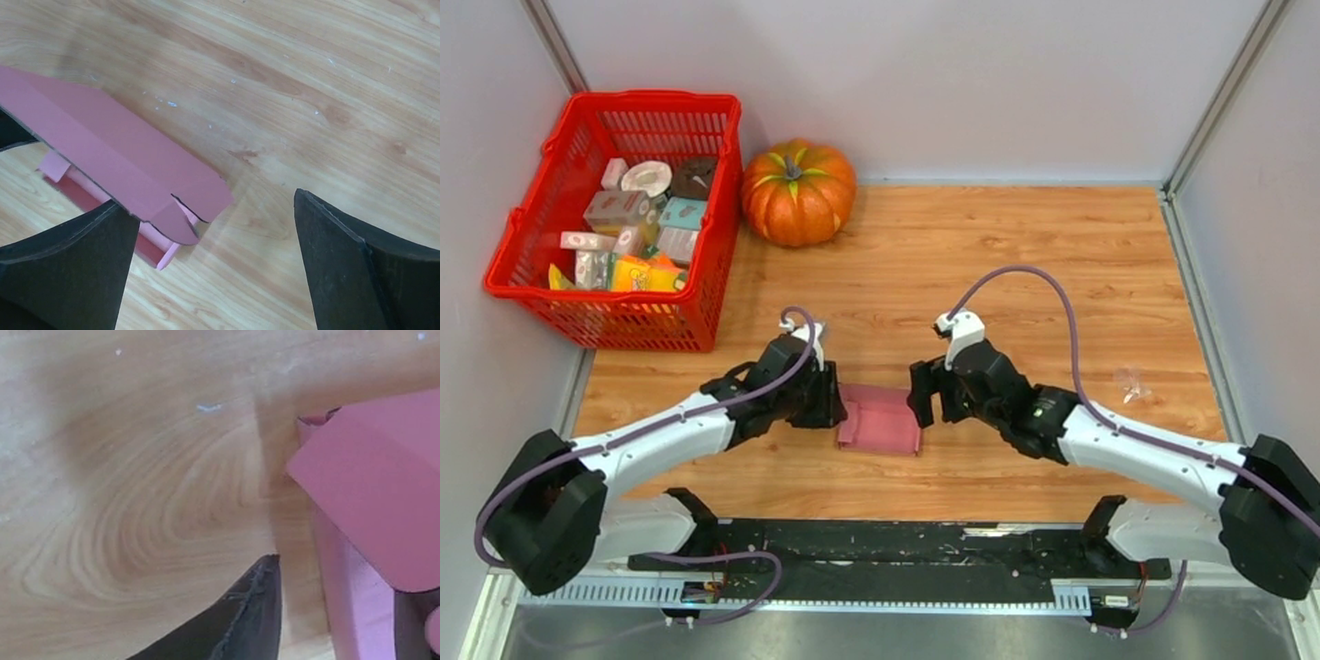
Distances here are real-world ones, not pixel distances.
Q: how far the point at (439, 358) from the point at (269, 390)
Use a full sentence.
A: The segment joining the point at (439, 358) and the point at (269, 390) has a length of 0.056 m.
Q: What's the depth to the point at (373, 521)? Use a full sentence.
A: Measured from the camera, the point at (373, 521) is 0.117 m away.
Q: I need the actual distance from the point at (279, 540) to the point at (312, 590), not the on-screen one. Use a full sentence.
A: distance from the point at (279, 540) to the point at (312, 590) is roughly 0.021 m
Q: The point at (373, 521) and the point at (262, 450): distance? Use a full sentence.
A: distance from the point at (373, 521) to the point at (262, 450) is roughly 0.063 m
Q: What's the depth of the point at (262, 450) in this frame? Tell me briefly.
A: The depth of the point at (262, 450) is 0.174 m.
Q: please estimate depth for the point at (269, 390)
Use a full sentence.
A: From the viewpoint of this photo, the point at (269, 390) is 0.170 m away.
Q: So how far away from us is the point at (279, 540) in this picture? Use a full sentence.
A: The range from the camera to the point at (279, 540) is 0.183 m.
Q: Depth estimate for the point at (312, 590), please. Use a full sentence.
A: Measured from the camera, the point at (312, 590) is 0.189 m away.
